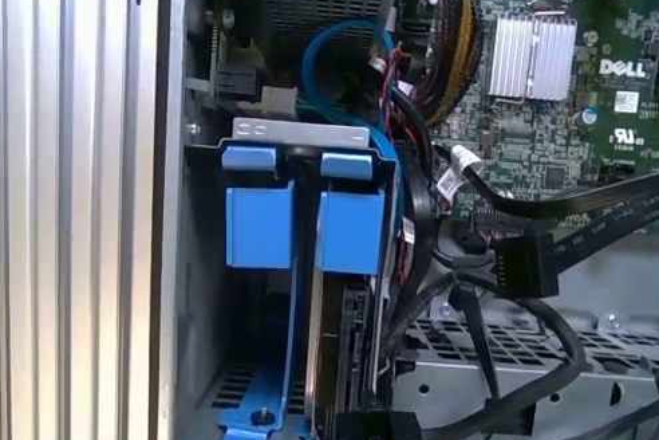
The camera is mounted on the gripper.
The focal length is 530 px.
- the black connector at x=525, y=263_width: 1.4 centimetres
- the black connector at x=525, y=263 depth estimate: 11.7 centimetres
